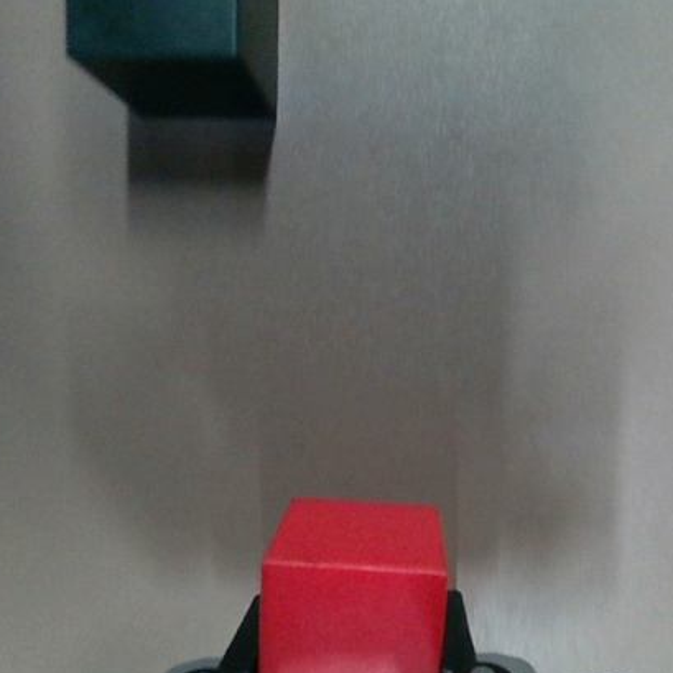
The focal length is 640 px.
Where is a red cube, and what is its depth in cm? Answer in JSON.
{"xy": [356, 580], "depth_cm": 11.4}
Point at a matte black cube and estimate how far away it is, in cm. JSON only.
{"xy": [173, 55], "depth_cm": 11.6}
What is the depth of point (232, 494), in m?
0.163
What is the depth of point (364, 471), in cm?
16.1
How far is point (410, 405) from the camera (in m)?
0.160
